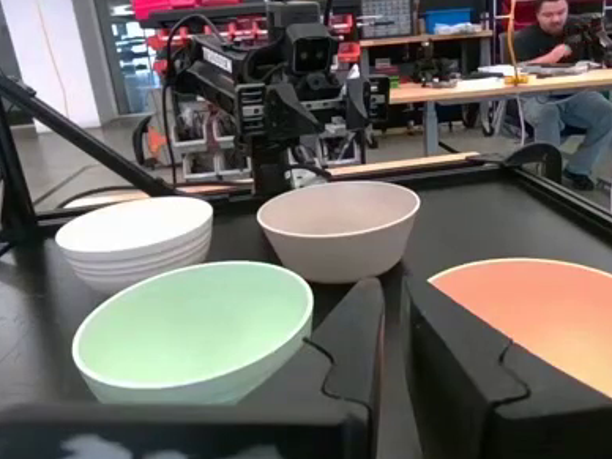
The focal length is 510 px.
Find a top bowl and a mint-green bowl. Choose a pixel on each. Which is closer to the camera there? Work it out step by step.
Top bowl: pixel (136, 229), depth ≈ 52.1 cm
Mint-green bowl: pixel (185, 341), depth ≈ 38.1 cm
Depths: 38.1 < 52.1
Closer to the camera: mint-green bowl
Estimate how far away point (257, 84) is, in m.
0.57
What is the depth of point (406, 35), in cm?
345.5
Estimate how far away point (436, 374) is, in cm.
7.9
